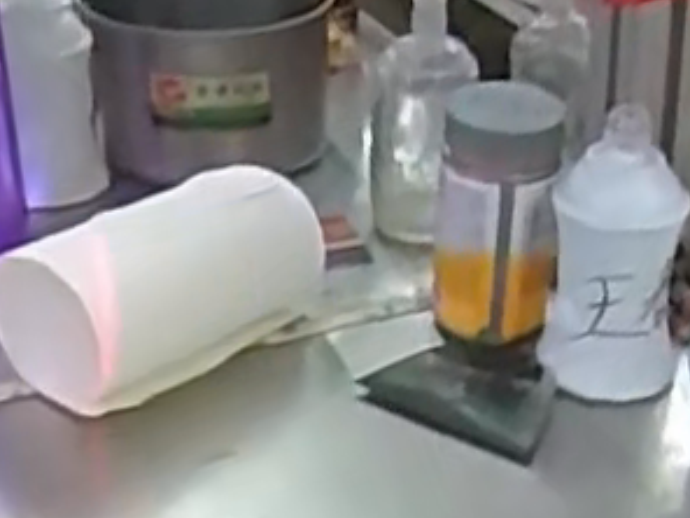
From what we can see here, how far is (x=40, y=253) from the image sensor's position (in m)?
0.582

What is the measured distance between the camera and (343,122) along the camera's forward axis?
0.959m

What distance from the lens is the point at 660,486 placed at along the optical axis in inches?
24.12

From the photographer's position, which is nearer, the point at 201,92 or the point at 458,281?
the point at 458,281

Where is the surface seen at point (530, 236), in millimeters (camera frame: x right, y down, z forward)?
(80, -10, 610)

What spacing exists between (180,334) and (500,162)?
15.2cm

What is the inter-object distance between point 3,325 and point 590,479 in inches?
10.16

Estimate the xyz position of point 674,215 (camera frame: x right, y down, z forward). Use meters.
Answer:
(0.134, -0.018, 0.569)

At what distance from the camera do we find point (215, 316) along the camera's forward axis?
0.613 m

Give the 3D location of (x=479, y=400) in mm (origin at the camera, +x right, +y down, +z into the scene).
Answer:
(56, 59, 586)

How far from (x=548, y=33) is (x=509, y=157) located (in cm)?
14.9

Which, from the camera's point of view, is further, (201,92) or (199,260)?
(201,92)

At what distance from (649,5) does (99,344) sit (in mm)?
270

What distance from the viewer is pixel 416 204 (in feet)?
2.403

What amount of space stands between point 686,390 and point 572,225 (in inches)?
3.85

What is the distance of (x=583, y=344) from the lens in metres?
0.590

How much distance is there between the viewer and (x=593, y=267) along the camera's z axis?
57.1 centimetres

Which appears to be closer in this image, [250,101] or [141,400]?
[141,400]

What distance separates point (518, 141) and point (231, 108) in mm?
212

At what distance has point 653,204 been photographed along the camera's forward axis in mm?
563

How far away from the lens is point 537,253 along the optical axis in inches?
24.25
